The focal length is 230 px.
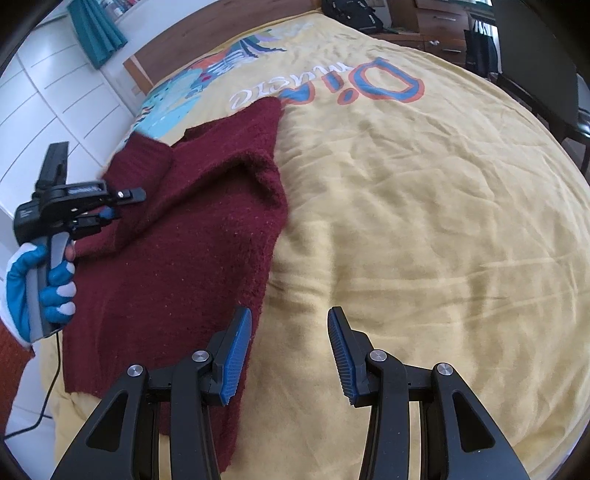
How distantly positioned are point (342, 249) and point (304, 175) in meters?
0.092

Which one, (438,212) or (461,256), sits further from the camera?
(438,212)

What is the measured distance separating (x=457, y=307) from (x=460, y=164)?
0.143 m

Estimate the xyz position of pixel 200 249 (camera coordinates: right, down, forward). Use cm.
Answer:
(-8.9, -0.2, 21.4)

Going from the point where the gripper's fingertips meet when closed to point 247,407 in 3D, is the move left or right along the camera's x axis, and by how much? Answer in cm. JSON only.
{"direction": "left", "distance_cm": 3.3}

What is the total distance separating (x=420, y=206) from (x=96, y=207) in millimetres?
333

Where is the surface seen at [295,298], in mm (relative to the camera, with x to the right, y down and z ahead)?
(4, 35, 168)

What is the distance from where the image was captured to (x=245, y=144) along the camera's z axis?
254 mm

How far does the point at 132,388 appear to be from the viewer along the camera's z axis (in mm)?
52

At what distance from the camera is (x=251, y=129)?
27.2cm

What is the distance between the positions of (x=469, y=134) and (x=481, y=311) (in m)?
0.209

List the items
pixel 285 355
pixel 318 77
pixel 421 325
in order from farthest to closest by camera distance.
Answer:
pixel 318 77
pixel 285 355
pixel 421 325

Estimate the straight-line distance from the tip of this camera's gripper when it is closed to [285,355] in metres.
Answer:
0.044

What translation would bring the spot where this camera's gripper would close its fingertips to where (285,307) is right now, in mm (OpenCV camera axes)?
(-4, 5, 39)

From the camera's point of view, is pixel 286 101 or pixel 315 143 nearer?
pixel 315 143

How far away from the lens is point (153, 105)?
100.1 centimetres

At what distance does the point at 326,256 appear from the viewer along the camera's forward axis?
17.6 centimetres

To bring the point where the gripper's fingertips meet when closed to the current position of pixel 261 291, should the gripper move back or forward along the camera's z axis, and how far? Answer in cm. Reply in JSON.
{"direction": "forward", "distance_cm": 2.8}

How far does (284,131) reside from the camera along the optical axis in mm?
281

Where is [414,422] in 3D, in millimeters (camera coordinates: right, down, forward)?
(84, 116, 104)

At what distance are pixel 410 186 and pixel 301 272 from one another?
0.123 meters

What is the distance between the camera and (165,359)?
17.2 centimetres

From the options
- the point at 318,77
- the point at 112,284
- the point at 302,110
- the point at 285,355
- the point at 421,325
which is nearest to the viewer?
the point at 421,325

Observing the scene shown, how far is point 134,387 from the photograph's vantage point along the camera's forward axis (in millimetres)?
52

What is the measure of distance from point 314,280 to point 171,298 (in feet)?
0.459

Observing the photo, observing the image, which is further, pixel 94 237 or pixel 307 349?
pixel 94 237

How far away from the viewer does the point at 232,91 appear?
0.496 m
